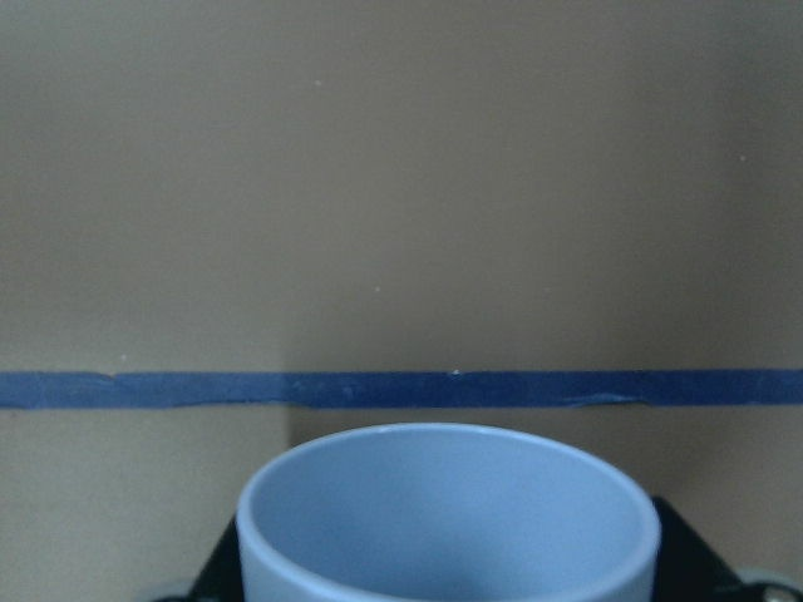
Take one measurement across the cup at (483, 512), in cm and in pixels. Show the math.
Real size ≈ 9.7 cm
Edge pixels: (237, 512), (655, 512)
Apparent size = 655 - 237 = 418 px
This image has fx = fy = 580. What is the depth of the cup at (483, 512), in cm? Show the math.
Distance = focal length * real size / apparent size = 580 * 9.7 / 418 = 13.5 cm
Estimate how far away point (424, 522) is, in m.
0.145
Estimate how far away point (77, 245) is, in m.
0.149
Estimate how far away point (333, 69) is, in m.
0.147
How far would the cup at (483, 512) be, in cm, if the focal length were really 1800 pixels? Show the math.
Distance = focal length * real size / apparent size = 1800 * 9.7 / 418 = 41.8 cm
